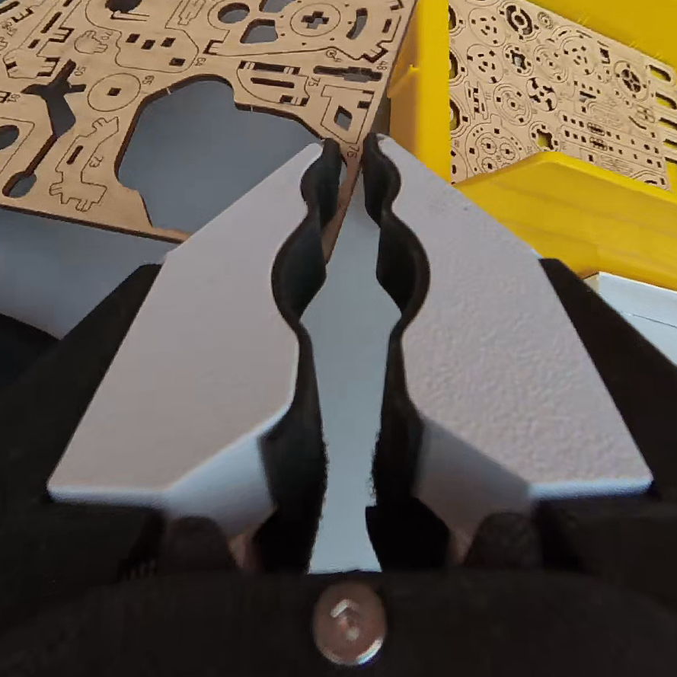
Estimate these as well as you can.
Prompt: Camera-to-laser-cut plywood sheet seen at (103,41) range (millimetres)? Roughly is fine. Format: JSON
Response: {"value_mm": 169}

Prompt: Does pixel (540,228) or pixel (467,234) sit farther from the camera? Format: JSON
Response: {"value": "pixel (540,228)"}

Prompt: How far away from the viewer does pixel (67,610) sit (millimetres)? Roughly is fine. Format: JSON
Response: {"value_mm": 59}

